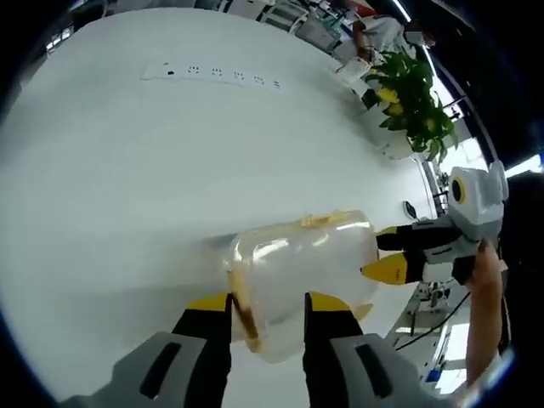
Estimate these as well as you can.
- the depth at the point at (145,293)? Tell me briefly.
- Approximately 126 mm.
- How far is it from the point at (282,139) over to the point at (314,94)? Tell me briefly.
- Looks like 230 mm.
- Can you tell me which is farther away, the point at (314,94) or the point at (224,61)? Tell me briefly.
- The point at (314,94), I'd say.
- How far away does the point at (383,312) sit from the point where this was shot? Tell me briefly.
- The point at (383,312) sits about 289 mm away.
- the point at (282,139) further than 210 mm from cam
(Y/N)
- Y
- the point at (217,287) further than 400 mm from cam
(Y/N)
- N
